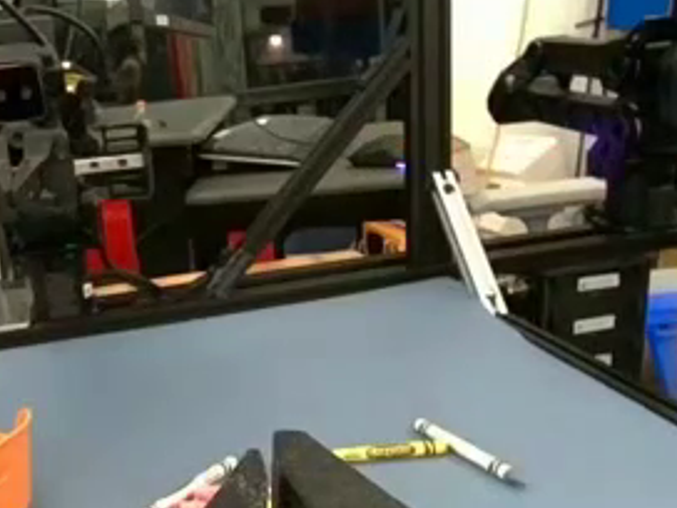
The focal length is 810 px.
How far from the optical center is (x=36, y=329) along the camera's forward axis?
70.0 centimetres

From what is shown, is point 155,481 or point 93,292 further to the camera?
point 93,292

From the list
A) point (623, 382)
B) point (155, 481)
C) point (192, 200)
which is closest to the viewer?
point (155, 481)

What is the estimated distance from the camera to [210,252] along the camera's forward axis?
1.107 metres

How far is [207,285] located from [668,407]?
0.402 metres

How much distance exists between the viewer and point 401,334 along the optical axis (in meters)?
0.686

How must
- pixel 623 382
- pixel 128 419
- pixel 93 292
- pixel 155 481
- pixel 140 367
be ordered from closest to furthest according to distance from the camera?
pixel 155 481
pixel 128 419
pixel 623 382
pixel 140 367
pixel 93 292

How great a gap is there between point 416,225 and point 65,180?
0.380 metres

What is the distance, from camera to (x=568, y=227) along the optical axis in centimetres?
91.0

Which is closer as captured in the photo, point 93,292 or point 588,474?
point 588,474

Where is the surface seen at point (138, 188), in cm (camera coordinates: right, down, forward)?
(-15.0, -5.0, 59.5)

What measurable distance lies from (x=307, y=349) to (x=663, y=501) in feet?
0.963

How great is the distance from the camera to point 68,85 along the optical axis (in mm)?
640

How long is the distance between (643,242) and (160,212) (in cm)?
59.8

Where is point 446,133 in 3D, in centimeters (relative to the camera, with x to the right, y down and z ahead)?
(9.5, -11.0, 80.0)

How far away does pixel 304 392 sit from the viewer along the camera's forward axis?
1.899ft

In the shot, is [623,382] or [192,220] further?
[192,220]

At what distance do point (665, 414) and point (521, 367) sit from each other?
10.7cm

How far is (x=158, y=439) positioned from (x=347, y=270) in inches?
14.57

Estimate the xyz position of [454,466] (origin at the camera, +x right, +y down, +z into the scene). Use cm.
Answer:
(6.5, 12.3, 47.6)

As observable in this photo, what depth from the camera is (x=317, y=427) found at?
0.526m

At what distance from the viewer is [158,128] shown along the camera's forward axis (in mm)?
1174

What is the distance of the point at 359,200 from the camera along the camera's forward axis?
1072mm
